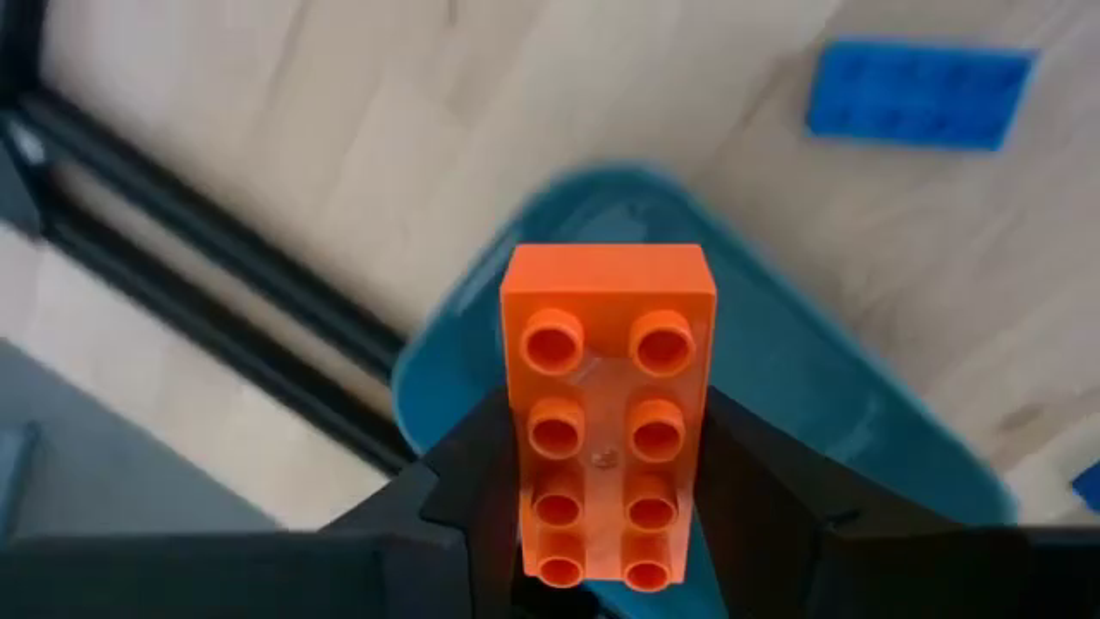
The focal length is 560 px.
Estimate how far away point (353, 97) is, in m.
0.252
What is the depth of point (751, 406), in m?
0.269
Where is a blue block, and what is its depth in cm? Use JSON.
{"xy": [903, 93], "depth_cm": 19.3}
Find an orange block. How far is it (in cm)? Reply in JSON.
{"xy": [605, 303], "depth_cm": 8.0}
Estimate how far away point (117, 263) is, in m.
0.294
